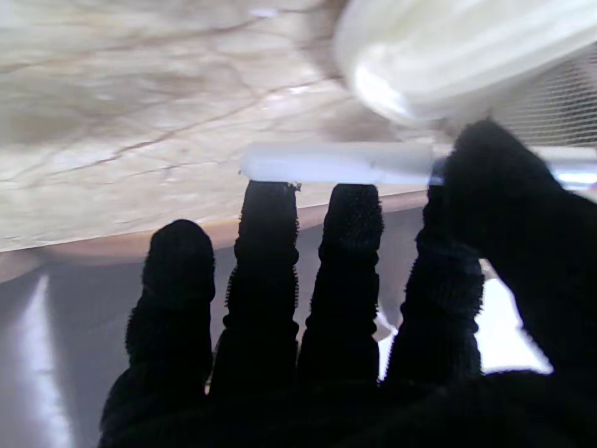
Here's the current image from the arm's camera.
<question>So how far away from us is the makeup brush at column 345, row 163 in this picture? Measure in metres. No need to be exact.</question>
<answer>0.11 metres</answer>
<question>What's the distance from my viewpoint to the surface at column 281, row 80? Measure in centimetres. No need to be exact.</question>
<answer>16 centimetres</answer>
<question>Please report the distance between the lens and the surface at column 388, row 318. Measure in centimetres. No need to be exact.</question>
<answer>50 centimetres</answer>
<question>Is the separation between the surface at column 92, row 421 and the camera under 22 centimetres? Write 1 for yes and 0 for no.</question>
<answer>0</answer>
